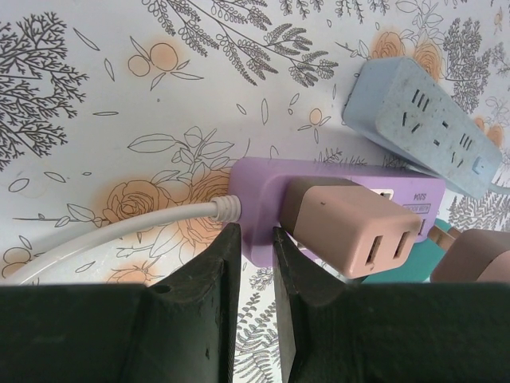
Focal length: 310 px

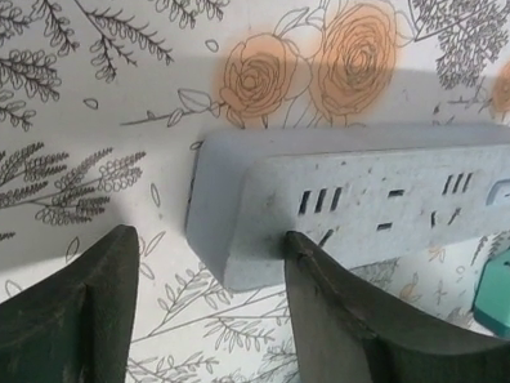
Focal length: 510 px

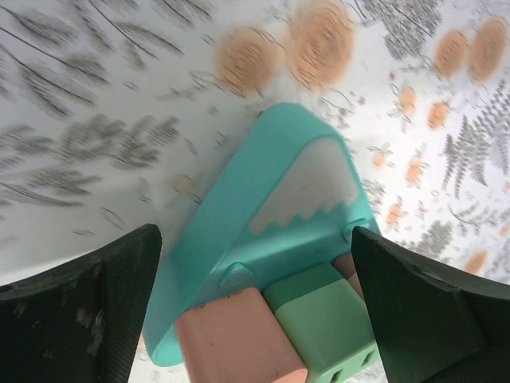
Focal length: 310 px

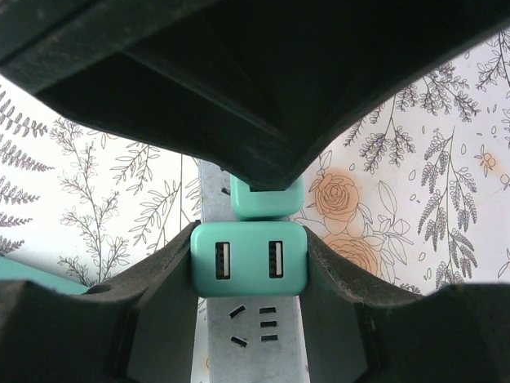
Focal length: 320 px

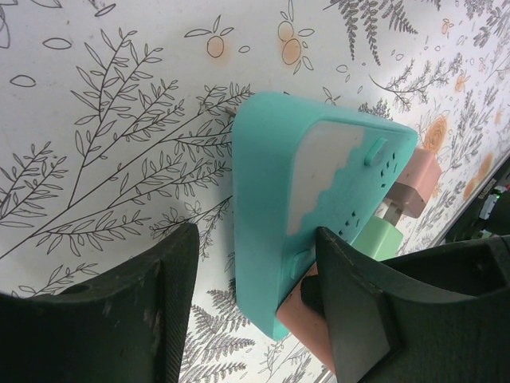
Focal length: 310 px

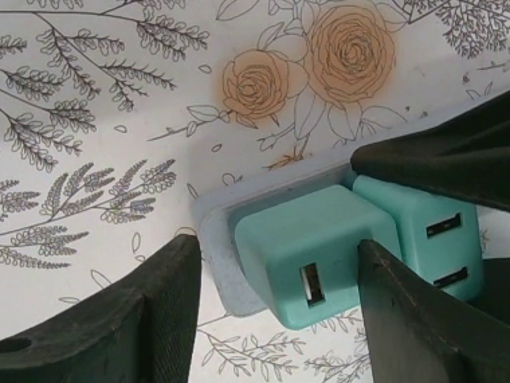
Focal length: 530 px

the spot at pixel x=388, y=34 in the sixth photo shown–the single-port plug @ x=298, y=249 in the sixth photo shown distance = 11 cm
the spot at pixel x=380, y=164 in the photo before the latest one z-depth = 17 cm
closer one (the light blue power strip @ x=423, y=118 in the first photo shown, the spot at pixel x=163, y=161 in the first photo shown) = the spot at pixel x=163, y=161 in the first photo shown
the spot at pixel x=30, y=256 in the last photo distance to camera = 19 cm
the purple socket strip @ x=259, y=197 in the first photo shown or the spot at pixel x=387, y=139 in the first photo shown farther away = the spot at pixel x=387, y=139 in the first photo shown
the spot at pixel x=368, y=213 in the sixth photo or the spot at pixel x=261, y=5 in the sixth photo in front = the spot at pixel x=368, y=213 in the sixth photo
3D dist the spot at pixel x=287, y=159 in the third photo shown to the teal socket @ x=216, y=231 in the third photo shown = 4 cm
